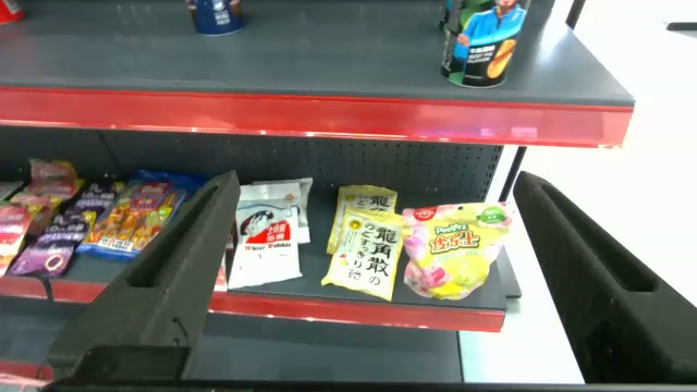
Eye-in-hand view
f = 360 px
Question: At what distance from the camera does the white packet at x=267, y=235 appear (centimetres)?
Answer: 70 cm

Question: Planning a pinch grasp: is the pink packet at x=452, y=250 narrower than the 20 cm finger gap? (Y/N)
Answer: Y

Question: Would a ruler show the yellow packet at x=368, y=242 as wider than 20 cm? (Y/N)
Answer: N

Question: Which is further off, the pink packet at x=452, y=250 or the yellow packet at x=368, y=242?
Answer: the yellow packet

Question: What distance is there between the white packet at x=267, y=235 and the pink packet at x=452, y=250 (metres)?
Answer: 0.35 m

